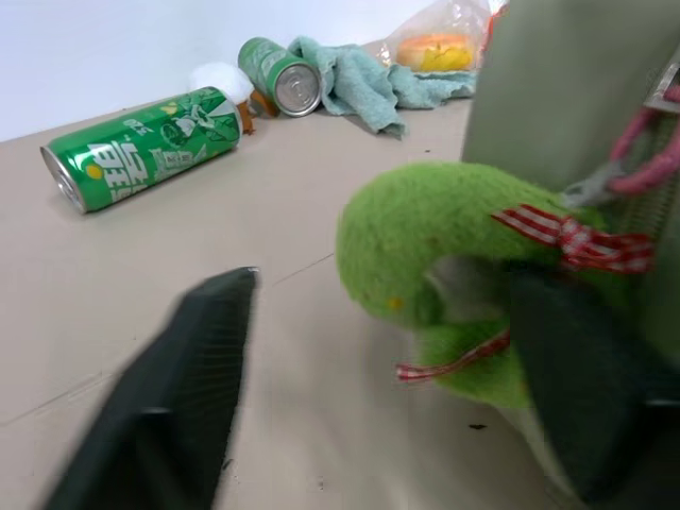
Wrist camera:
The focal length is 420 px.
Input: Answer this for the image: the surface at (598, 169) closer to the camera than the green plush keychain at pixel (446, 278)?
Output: Yes.
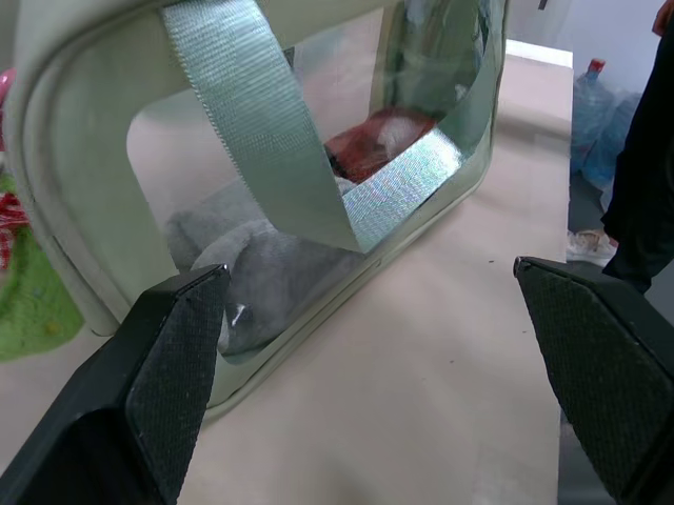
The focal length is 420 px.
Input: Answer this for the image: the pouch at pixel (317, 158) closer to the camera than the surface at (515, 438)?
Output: Yes.
